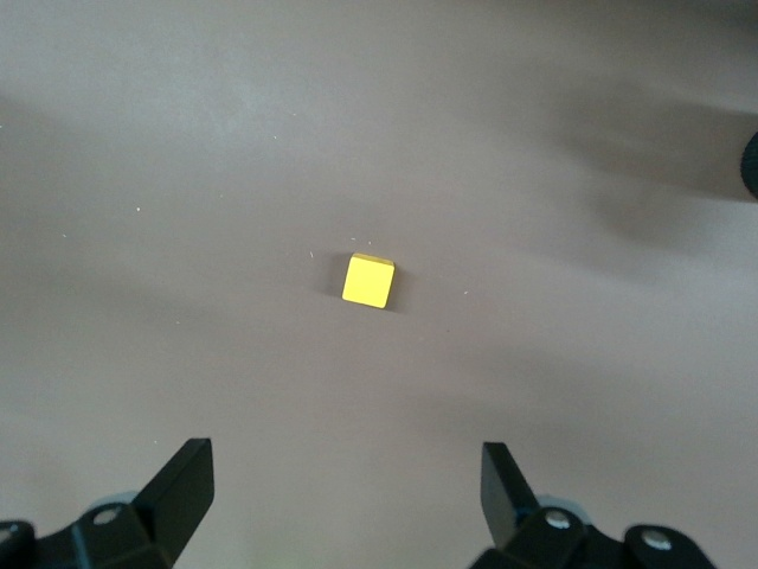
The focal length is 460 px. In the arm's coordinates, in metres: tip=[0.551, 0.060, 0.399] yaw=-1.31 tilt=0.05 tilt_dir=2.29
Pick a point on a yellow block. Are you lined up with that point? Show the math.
Yellow block: at (370, 273)
Where the gripper would land: (383, 295)
Offset right in the picture ≈ -0.015 m
Offset up in the picture ≈ 0.025 m
Picture right, in the arm's axes = (cos(yaw), sin(yaw)) = (cos(-1.31), sin(-1.31)) = (0.258, -0.966)
Picture up, in the arm's axes = (-sin(yaw), cos(yaw)) = (0.966, 0.258)
Move = offset right × picture right + offset up × picture up = -0.015 × (0.258, -0.966) + 0.025 × (0.966, 0.258) = (0.020, 0.021) m
New position = tip + move = (0.551, 0.060) + (0.020, 0.021) = (0.571, 0.081) m
Distance to move = √(0.020² + 0.021²) = 0.029 m
Lined up (within 0.02 m)? 0.029 ≥ 0.02, so no
